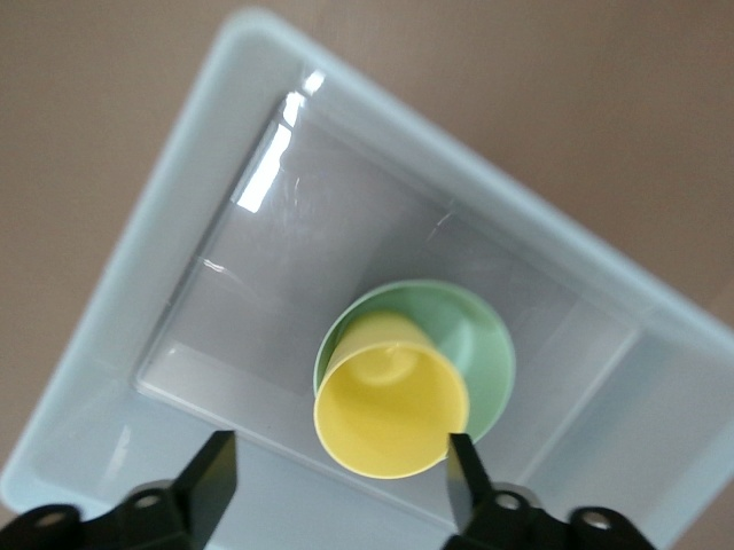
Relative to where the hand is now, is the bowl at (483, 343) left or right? right
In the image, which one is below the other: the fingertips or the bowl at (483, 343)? The fingertips.
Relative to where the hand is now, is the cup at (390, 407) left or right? right
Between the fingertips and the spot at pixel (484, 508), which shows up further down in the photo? The spot at pixel (484, 508).
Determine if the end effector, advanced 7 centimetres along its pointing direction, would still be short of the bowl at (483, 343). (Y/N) Y.
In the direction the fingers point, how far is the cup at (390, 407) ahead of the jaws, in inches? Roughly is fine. 4
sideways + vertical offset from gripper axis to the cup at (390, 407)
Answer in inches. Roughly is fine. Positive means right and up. 1, -1
